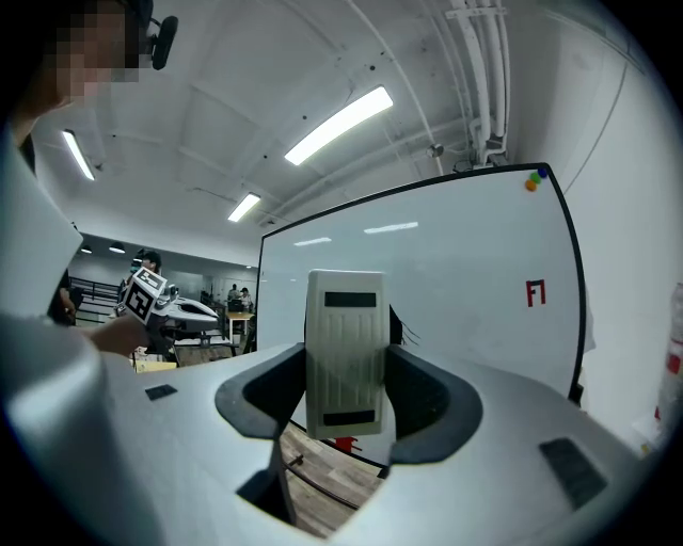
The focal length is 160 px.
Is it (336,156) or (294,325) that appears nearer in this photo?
(294,325)

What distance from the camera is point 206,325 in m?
0.256

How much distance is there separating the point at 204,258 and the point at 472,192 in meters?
5.556

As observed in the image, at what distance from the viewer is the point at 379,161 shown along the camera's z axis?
240.9 cm

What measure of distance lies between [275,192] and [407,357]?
4.177 meters

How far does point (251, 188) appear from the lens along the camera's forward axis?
319.7 centimetres

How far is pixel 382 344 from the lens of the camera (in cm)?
9.4

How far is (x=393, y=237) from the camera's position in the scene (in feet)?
1.471

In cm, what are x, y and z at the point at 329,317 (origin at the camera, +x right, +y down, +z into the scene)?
(-0.8, 3.0, 9.3)

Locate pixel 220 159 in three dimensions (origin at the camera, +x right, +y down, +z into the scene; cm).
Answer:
(-239.6, -210.5, 234.6)

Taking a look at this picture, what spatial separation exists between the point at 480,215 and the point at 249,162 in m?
3.637

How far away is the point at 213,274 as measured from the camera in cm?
432.6

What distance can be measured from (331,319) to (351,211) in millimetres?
509

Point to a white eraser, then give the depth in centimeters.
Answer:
[345, 351], 9.1 centimeters

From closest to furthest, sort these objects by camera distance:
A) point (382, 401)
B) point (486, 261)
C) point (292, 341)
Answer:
point (382, 401) → point (486, 261) → point (292, 341)

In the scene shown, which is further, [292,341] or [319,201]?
[319,201]

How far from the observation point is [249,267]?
4847 millimetres

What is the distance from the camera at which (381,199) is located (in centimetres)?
48.9
